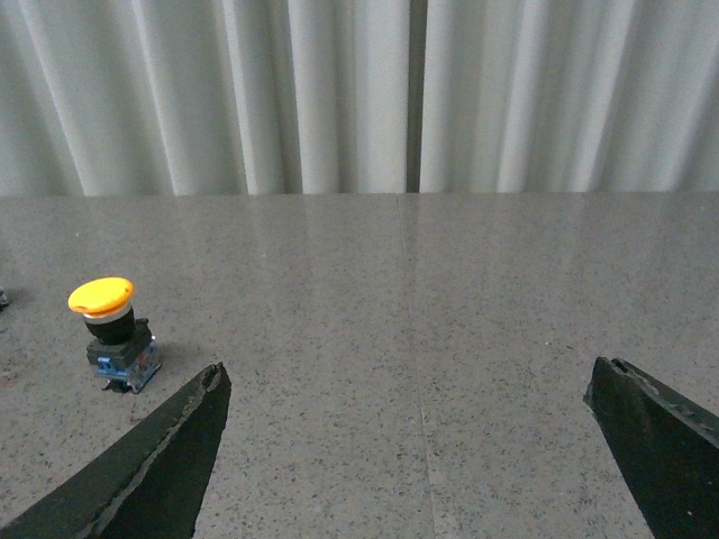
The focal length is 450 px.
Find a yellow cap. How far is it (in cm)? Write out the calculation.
Pixel: (101, 297)
Edge pixels: (70, 297), (130, 297)
Apparent size = 130 - 70 = 60 px
Physical size ≈ 3.6 cm
Depth = focal length · physical size / apparent size = 450 · 3.6 / 60 = 27.0 cm
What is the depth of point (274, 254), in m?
0.498
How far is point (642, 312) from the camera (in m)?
0.398
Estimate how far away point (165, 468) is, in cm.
7.3
